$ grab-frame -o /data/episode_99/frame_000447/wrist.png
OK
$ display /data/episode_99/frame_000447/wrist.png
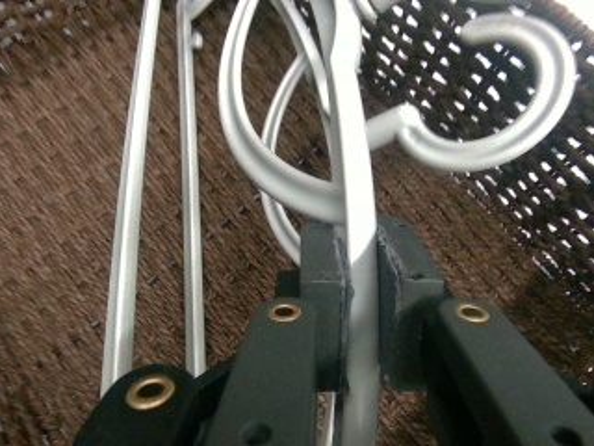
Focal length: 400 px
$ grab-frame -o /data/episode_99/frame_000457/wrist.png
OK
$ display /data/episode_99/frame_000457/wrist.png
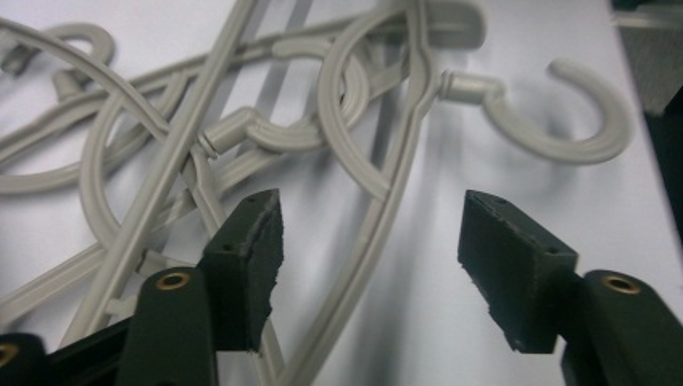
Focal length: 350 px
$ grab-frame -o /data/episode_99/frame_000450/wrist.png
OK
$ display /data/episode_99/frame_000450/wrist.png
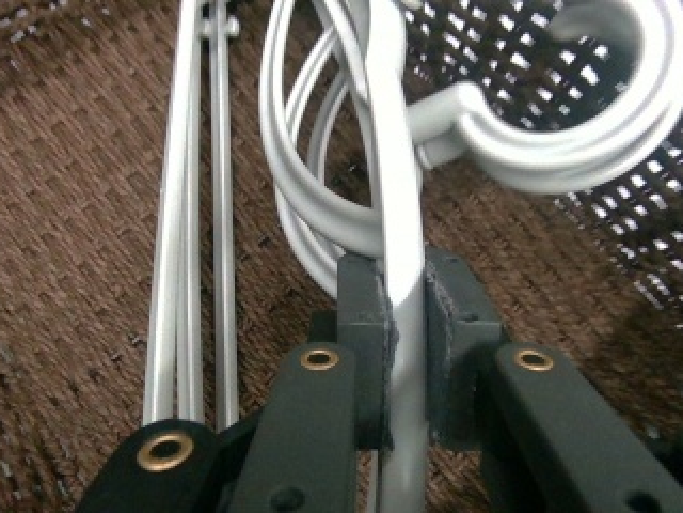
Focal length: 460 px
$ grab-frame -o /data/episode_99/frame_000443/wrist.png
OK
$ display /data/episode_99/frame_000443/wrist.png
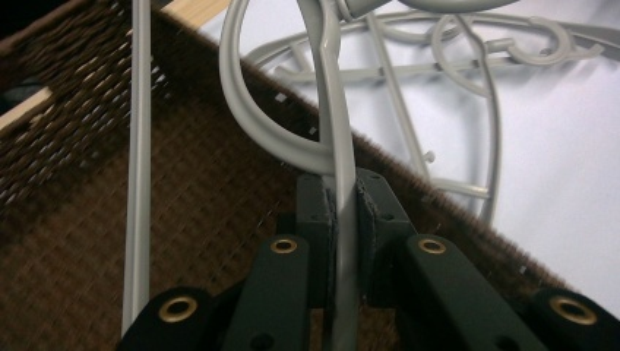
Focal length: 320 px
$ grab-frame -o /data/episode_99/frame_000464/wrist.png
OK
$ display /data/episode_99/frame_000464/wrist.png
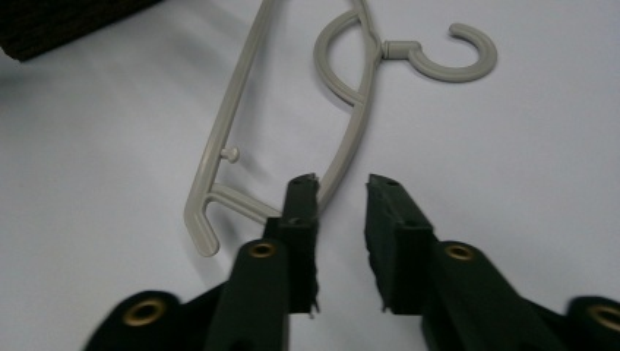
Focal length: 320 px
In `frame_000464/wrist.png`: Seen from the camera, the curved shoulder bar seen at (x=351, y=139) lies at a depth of 196 mm.
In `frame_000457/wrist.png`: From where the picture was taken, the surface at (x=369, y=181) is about 140 mm away.
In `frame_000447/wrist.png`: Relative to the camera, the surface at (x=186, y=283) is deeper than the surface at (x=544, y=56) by 81 mm.
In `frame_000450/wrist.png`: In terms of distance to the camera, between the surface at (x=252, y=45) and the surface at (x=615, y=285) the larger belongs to the surface at (x=252, y=45).
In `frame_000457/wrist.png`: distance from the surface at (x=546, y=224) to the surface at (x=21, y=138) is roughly 270 mm
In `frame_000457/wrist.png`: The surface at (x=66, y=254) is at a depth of 165 mm.
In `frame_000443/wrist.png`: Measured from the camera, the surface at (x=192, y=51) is 245 mm away.
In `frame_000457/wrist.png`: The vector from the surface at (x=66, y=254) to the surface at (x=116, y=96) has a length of 82 mm.
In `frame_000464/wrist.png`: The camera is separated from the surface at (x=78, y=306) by 164 mm.
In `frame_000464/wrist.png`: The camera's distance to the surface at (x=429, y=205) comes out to 171 mm.
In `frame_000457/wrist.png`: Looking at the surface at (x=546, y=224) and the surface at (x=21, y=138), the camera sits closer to the surface at (x=546, y=224).
